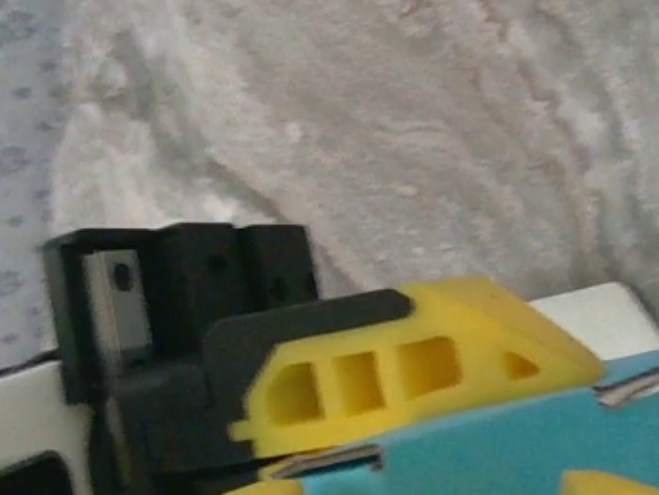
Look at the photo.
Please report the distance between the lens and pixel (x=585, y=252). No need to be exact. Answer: About 21 cm
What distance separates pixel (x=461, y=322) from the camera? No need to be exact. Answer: About 13 cm
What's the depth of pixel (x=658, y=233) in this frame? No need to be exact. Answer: About 19 cm
